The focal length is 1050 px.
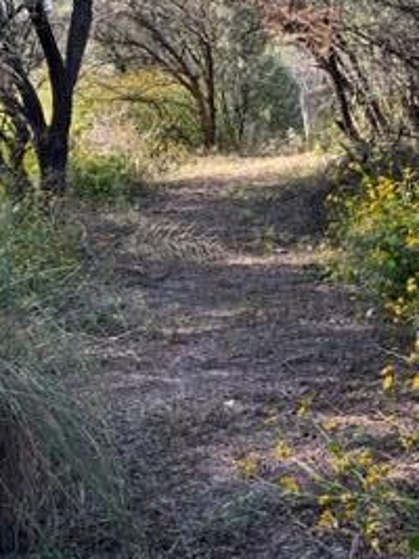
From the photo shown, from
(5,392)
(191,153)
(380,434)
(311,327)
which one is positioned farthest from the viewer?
(191,153)

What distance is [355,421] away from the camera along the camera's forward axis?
12.0ft

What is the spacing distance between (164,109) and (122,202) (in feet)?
18.8

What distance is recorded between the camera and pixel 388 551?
2791 mm

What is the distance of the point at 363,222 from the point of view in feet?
21.0

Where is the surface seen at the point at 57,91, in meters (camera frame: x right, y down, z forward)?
(-1.26, -1.56, 8.52)

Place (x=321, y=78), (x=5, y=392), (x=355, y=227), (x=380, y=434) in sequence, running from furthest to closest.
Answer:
(x=321, y=78)
(x=355, y=227)
(x=380, y=434)
(x=5, y=392)

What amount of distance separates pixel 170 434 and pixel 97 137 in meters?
10.5

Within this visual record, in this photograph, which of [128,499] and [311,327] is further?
[311,327]

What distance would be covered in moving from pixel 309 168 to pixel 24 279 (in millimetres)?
6527

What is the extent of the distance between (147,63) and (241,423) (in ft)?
37.9

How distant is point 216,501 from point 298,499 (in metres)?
0.25

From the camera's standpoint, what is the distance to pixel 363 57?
8647 millimetres

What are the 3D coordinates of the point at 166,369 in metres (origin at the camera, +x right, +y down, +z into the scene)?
(-0.19, 0.38, 4.54)

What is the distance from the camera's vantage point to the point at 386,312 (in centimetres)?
490

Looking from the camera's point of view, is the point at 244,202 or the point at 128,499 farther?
the point at 244,202

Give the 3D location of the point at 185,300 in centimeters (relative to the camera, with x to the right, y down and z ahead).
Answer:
(-14, 11, 593)

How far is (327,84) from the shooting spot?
9.97 metres

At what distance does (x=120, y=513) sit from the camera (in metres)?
2.98

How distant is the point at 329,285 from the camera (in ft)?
19.7

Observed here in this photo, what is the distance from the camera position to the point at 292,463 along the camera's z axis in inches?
132

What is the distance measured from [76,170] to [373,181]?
3356 millimetres

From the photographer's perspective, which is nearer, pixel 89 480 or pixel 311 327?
pixel 89 480
